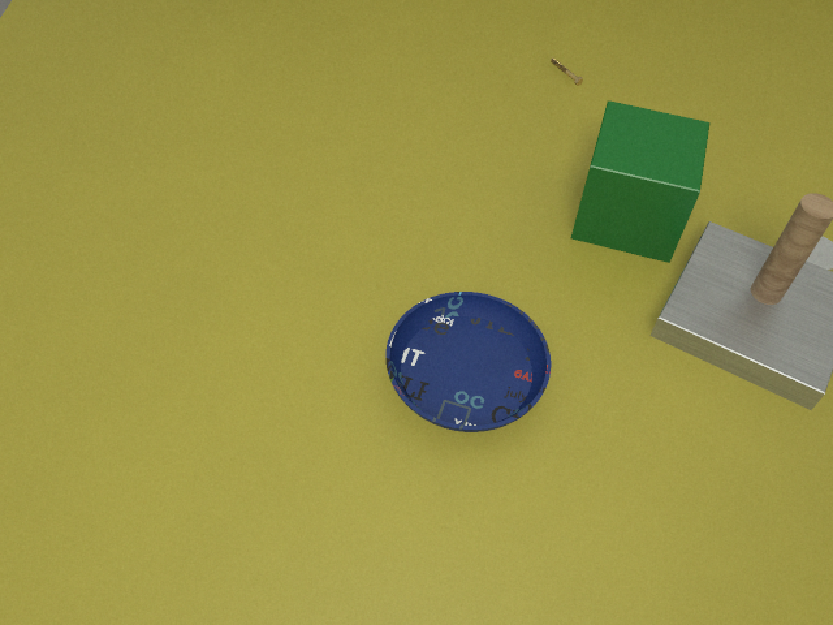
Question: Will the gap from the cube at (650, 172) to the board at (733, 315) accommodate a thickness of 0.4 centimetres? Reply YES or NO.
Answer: YES

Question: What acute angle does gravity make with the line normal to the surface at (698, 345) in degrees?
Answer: 90

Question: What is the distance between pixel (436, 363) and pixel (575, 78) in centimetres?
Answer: 22.1

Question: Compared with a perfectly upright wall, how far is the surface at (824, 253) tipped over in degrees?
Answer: 90

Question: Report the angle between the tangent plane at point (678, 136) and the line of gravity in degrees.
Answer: 90

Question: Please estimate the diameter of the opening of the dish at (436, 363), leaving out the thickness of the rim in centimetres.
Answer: 6.7

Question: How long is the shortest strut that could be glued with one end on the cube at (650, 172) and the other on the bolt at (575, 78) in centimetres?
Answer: 7.5

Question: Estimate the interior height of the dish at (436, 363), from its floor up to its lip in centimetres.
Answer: 1.0

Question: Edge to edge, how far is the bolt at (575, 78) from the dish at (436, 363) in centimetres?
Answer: 18.0

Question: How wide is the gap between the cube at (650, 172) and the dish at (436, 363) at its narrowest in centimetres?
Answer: 6.2

